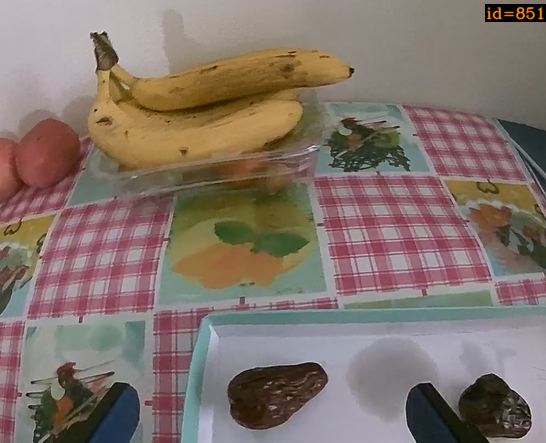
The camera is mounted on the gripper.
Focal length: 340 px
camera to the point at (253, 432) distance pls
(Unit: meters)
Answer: 0.16 m.
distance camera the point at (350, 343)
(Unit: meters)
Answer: 0.19 m.
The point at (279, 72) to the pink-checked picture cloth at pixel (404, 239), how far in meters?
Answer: 0.16 m.
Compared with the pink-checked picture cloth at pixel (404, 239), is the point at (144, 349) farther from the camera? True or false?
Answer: False.
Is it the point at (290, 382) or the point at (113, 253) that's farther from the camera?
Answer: The point at (113, 253).
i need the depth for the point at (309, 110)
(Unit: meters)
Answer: 0.26 m.
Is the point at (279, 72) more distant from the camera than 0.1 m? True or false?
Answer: True.
